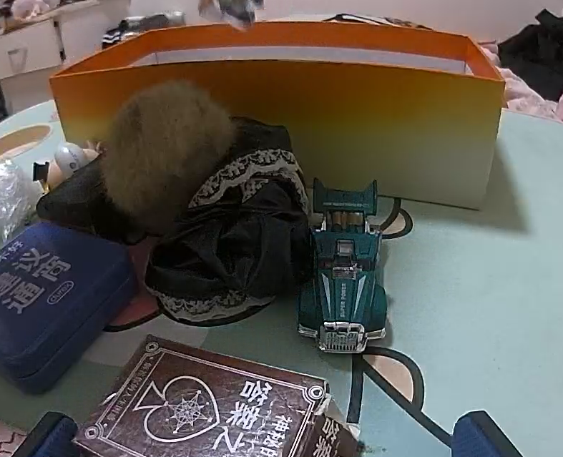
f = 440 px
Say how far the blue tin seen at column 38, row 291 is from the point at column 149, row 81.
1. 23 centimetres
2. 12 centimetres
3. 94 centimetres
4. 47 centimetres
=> 2
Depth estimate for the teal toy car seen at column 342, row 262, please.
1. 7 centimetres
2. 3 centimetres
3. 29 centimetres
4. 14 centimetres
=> 4
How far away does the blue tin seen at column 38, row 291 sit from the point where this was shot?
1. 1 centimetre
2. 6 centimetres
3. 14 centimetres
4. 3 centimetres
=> 3
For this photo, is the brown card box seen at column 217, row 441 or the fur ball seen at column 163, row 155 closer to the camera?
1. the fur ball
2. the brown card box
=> 2
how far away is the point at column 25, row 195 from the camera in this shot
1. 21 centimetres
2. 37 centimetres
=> 1
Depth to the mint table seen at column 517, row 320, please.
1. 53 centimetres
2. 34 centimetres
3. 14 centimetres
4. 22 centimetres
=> 3
